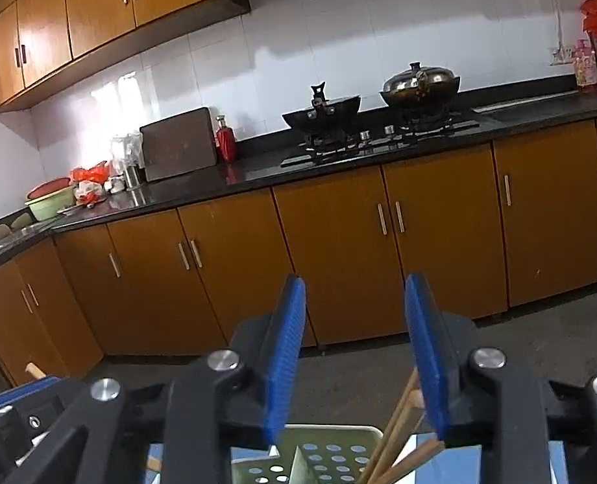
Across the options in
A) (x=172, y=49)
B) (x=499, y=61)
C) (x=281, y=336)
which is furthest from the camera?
(x=172, y=49)

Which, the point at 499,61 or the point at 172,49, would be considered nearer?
the point at 499,61

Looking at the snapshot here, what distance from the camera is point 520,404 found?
6.2 cm

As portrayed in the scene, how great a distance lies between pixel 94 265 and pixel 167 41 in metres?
1.142

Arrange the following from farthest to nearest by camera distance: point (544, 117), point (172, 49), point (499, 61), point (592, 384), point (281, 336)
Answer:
point (172, 49) > point (499, 61) > point (544, 117) > point (281, 336) > point (592, 384)

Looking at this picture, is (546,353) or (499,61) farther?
(499,61)

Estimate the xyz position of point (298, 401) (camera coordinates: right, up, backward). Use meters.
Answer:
(-0.015, -0.579, -1.367)

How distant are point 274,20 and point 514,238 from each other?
1408 mm

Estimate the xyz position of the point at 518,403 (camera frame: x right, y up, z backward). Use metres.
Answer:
(0.039, -0.032, -0.062)

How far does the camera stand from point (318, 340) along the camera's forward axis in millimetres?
1549

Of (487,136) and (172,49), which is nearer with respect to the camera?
(487,136)

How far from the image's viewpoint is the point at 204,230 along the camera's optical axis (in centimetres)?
144.7

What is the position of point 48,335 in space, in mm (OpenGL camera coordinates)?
(-1132, -451, -1507)

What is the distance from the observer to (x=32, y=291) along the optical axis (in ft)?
4.800

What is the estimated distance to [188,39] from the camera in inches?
68.98

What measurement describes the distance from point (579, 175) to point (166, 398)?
57.62 inches

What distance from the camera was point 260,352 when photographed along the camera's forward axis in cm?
8.9

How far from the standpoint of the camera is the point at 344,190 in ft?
4.262

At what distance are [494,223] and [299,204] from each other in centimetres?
67.4

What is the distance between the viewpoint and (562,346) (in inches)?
44.89

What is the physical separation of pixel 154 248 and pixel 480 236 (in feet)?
4.004

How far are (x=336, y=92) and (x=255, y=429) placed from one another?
179.7 centimetres

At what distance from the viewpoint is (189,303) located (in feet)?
5.210
